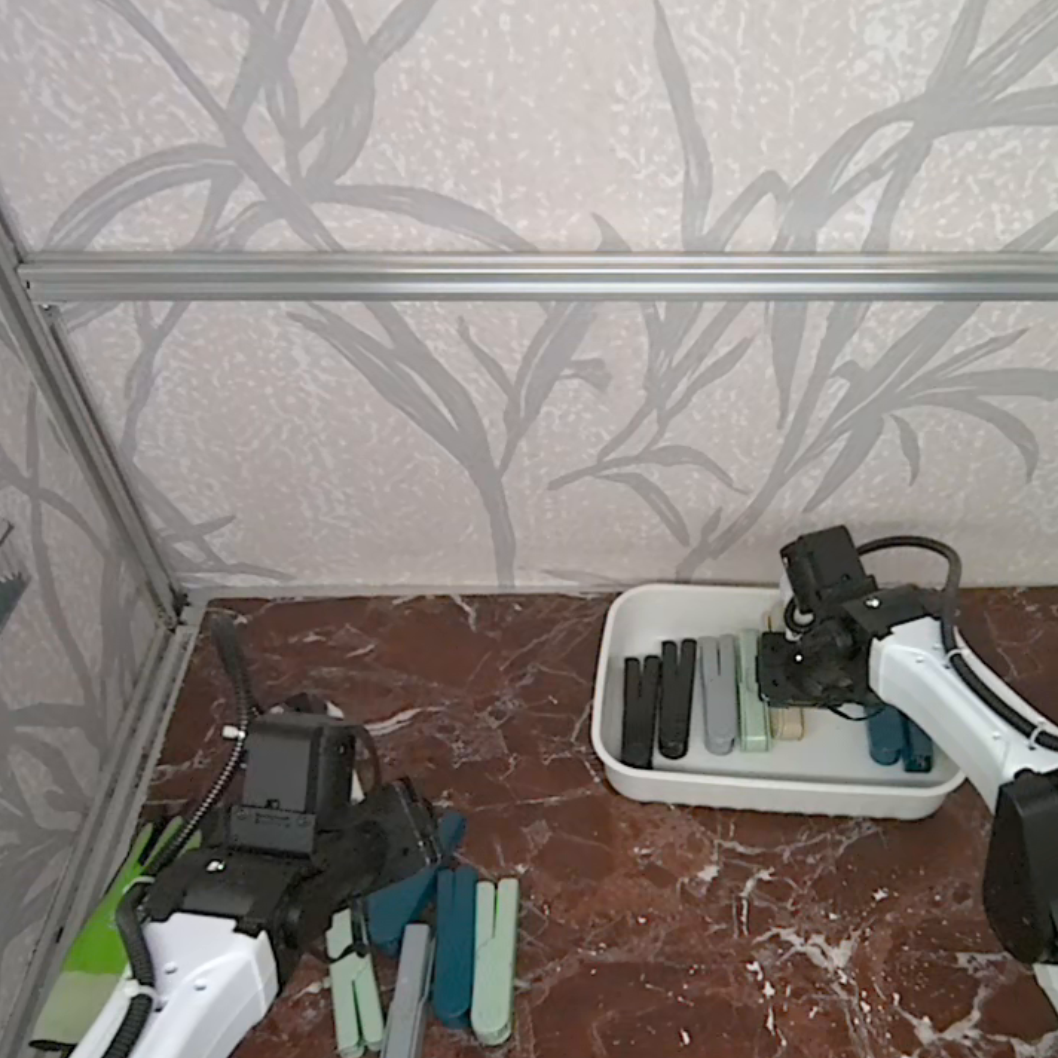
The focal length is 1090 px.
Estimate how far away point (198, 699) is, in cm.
115.1
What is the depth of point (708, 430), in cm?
111.3
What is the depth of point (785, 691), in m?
0.999
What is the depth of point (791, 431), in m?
1.119
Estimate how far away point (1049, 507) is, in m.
1.194
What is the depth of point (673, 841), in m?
1.026
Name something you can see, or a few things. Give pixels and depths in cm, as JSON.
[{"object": "mint pruning pliers diagonal", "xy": [755, 724], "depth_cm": 107.8}, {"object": "grey-blue pruning pliers", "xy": [719, 661], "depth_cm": 113.7}, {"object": "open teal pruning pliers", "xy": [448, 893], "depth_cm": 96.8}, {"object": "white rectangular storage box", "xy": [682, 716], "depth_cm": 108.5}, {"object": "green gardening glove", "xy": [94, 979], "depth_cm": 92.8}, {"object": "teal pruning pliers", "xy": [458, 889], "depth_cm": 96.9}]
